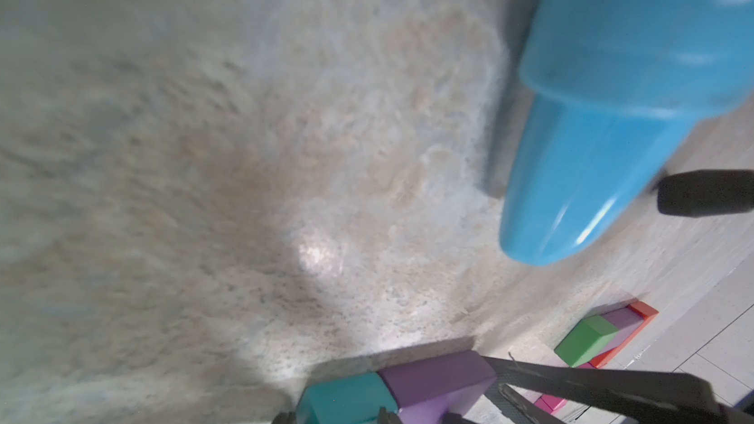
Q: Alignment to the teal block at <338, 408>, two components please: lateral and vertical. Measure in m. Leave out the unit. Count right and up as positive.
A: -0.001, +0.007
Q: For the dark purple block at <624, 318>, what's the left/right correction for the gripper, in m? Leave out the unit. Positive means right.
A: +0.219
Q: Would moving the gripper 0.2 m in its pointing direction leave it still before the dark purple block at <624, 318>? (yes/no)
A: No
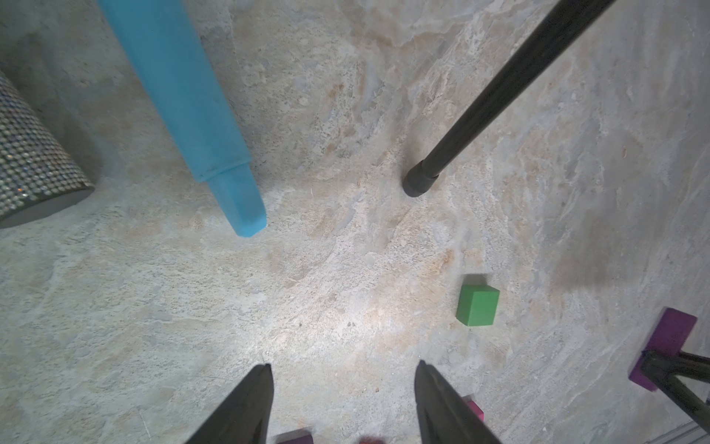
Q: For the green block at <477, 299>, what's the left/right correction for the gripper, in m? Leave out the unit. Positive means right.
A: +0.111
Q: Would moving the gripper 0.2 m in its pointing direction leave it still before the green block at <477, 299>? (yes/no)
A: No
